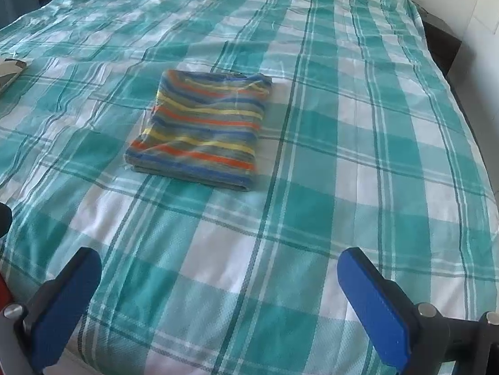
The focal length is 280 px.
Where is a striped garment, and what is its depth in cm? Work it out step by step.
Position in the image: (199, 136)
Opposite edges: (152, 113), (256, 133)
Span in pixels = √((256 − 152)² + (133 − 113)²) = 106 px
True span ≈ 17.3 cm
Depth = focal length × true span / span in pixels = 280 × 17.3 / 106 = 45.7 cm
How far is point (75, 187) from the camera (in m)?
0.39
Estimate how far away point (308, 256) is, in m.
0.33
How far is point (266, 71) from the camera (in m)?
0.57
